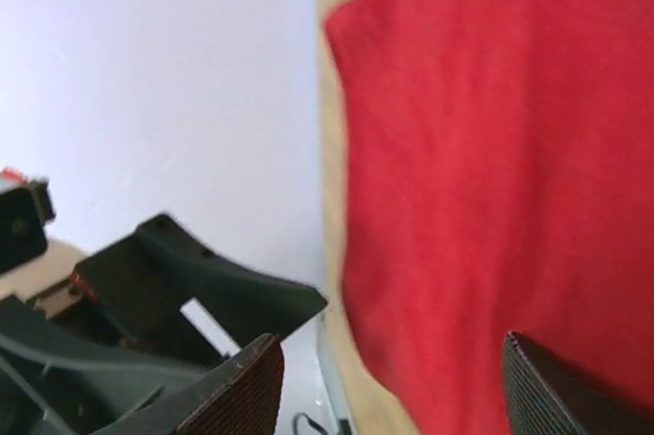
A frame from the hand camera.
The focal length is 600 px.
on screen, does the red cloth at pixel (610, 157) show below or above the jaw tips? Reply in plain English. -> The red cloth at pixel (610, 157) appears above the jaw tips in the image.
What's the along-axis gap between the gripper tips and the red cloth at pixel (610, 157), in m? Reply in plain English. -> Along the gripper's pointing direction, the red cloth at pixel (610, 157) lies ahead of the fingertips by 0.008 m.
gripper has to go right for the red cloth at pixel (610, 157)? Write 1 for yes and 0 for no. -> 1
